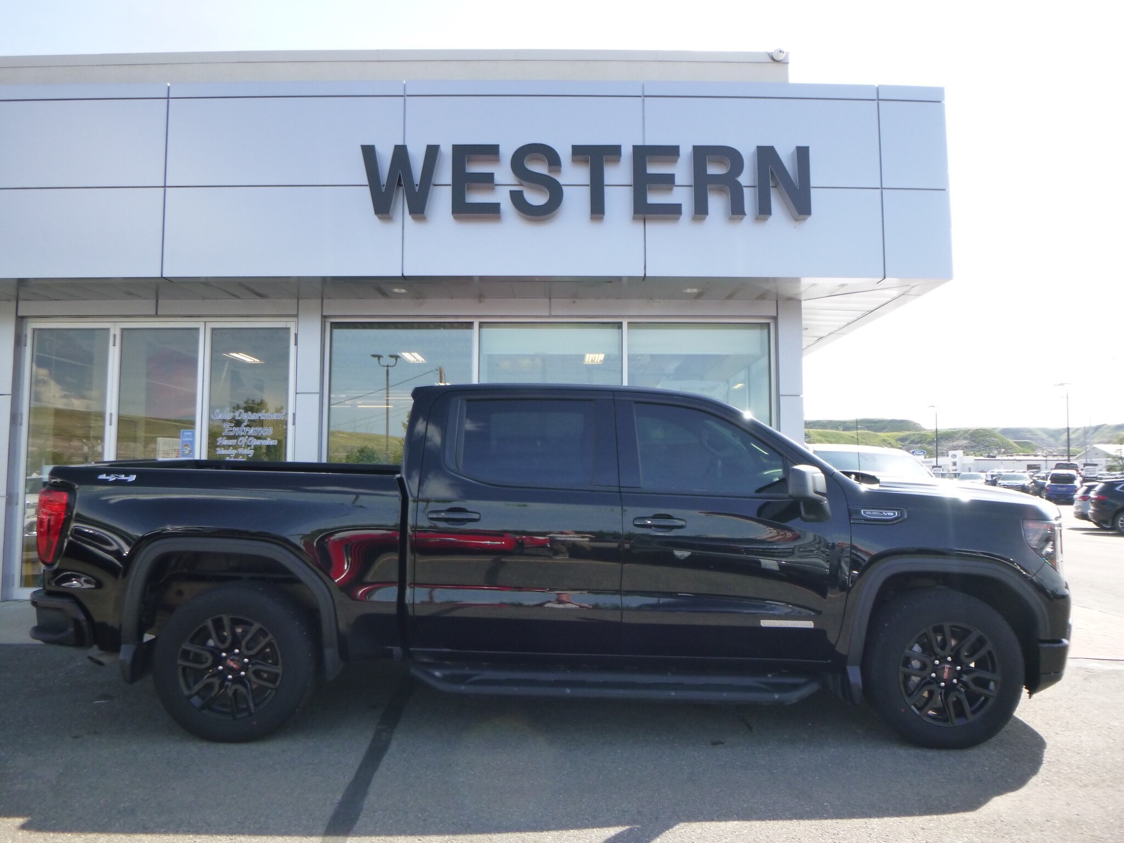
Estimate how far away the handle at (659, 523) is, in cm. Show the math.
Opposite edges: (632, 522), (686, 522)
Real span ≈ 28.1 cm
Apparent span = 686 - 632 = 54 px
Focal length ≈ 810 px
Distance from the camera = focal length · real span / apparent span = 810 · 28.1 / 54 = 421.5 cm
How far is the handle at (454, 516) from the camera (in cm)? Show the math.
Opposite edges: (427, 514), (480, 517)
Real span ≈ 28.1 cm
Apparent span = √((480 - 427)² + (517 - 514)²) = 53 px
Distance from the camera = focal length · real span / apparent span = 810 · 28.1 / 53 = 429.5 cm
